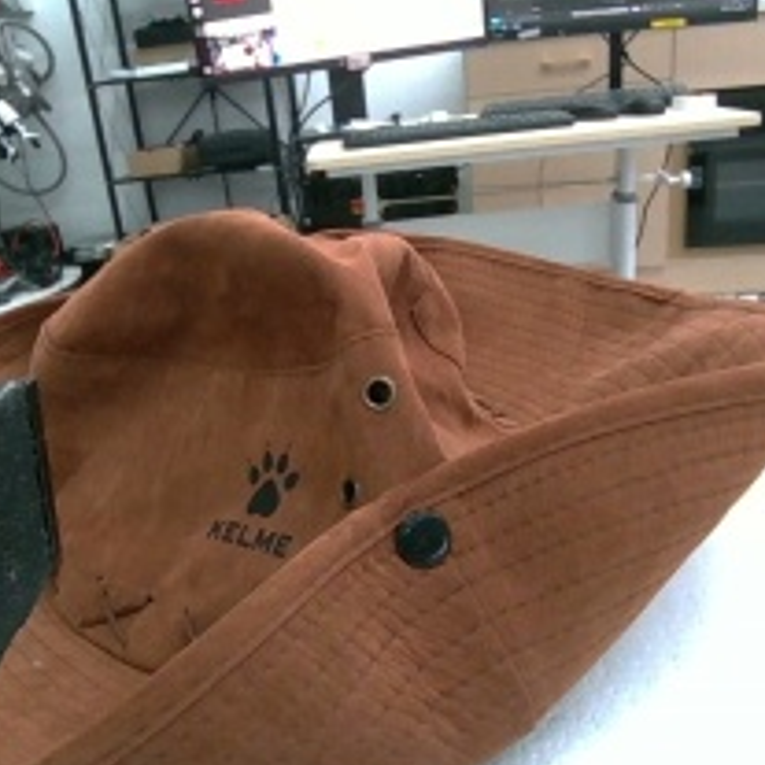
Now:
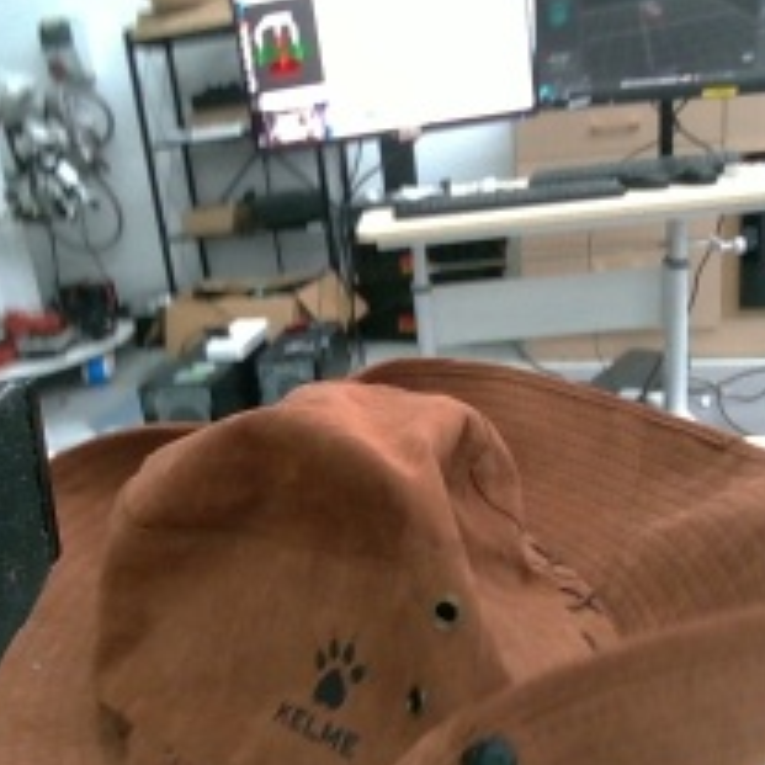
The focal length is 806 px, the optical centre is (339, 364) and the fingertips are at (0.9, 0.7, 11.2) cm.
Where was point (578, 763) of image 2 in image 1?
[513, 532]
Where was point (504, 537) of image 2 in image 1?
[446, 377]
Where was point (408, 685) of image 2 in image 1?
[342, 480]
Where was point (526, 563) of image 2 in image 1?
[468, 407]
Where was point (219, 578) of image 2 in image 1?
[150, 406]
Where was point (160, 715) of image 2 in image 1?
[91, 546]
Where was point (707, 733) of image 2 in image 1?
[643, 499]
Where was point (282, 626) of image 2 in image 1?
[215, 447]
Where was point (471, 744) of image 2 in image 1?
[404, 519]
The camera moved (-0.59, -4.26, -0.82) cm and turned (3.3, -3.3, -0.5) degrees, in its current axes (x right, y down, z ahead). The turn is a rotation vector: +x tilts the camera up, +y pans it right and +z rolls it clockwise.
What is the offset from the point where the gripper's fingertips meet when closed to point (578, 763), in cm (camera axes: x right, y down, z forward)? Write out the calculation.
Match in image 1: (513, 532)
Lens distortion: small
With the camera's turn undone = (513, 532) rotated by (-3.3, 3.3, 0.5) degrees = (563, 586)
Parallax in y = 586 − 763 = -177 px
Pixels from centre = 586 − 364 = 222 px
Depth = (focal length × move down − pixels from centre × move ahead) / parallax = (806 × (-4.26) − 222 × (-0.82)) / (-177) = (-3433.56 − (-182.04)) / (-177) = -3251.52 / (-177) = 18.4 cm
Right of the camera = (x − centre x) × depth / focal length = (578 − 339) × 18.4 / 806 = 5.5 cm
Down from the camera = (y − centre y) × depth / focal length = (763 − 364) × 18.4 / 806 = 9.1 cm
From the fingertips = (right, down, depth) − fingertips = (5.5, 9.1, 18.4) − (0.9, 0.7, 11.2) = (4.6, 8.4, 7.2) cm
Is that point where the fingertips would close? no
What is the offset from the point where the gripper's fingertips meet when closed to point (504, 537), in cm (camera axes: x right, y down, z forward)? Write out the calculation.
Match in image 1: (446, 377)
Lens distortion: small
With the camera's turn undone = (446, 377) rotated by (-3.3, 3.3, 0.5) degrees = (494, 425)
Parallax in y = 425 − 537 = -112 px
Pixels from centre = 425 − 364 = 61 px
Depth = (focal length × move down − pixels from centre × move ahead) / parallax = (806 × (-4.26) − 61 × (-0.82)) / (-112) = (-3433.56 − (-50.02)) / (-112) = -3383.54 / (-112) = 30.2 cm
Right of the camera = (x − centre x) × depth / focal length = (504 − 339) × 30.2 / 806 = 6.2 cm
Down from the camera = (y − centre y) × depth / focal length = (537 − 364) × 30.2 / 806 = 6.5 cm
From the fingertips = (right, down, depth) − fingertips = (6.2, 6.5, 30.2) − (0.9, 0.7, 11.2) = (5.3, 5.8, 19.0) cm
Is that point where the fingertips would close? no
